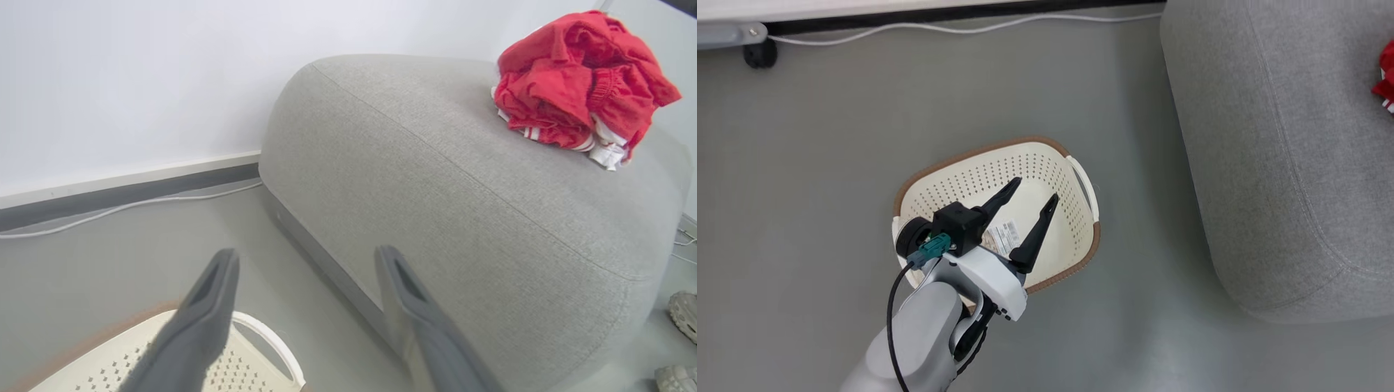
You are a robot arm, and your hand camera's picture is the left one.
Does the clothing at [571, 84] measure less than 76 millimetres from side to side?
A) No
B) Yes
A) No
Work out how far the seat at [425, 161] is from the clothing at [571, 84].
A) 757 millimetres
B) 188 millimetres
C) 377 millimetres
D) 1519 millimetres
B) 188 millimetres
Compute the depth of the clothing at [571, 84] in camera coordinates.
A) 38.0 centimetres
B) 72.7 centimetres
A) 38.0 centimetres
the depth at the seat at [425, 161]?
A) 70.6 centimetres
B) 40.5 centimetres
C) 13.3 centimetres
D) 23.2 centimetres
B) 40.5 centimetres
